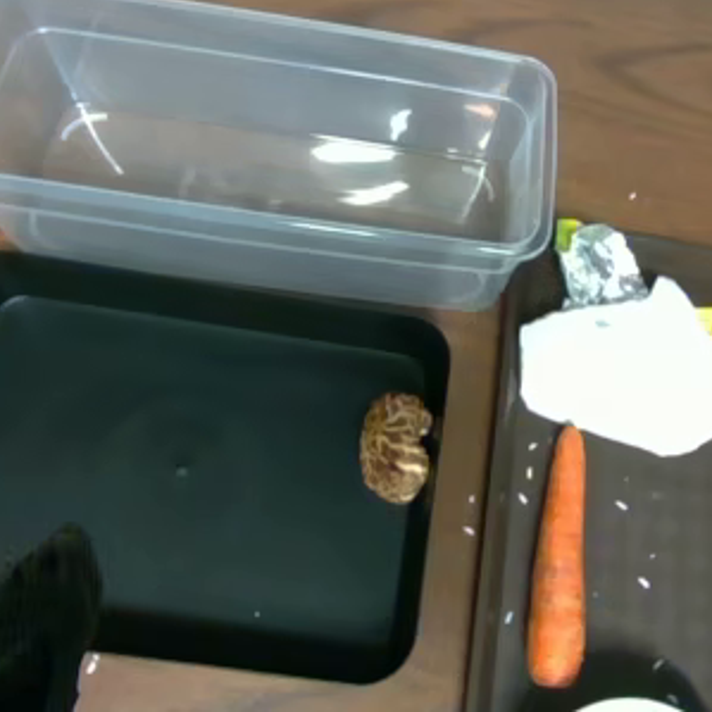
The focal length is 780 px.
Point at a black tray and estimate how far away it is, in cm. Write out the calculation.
Position in the image: (132, 403)
Endpoints: (108, 651), (158, 278)
Size in pixels = sqrt((158 - 108)^2 + (651 - 278)^2) = 376 px
Real size ≈ 19.1 cm
Depth = focal length * real size / size in pixels = 780 * 19.1 / 376 = 39.6 cm
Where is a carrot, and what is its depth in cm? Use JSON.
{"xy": [553, 632], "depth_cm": 38.2}
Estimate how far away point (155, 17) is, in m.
0.445
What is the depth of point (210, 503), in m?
0.410
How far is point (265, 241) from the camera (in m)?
0.405
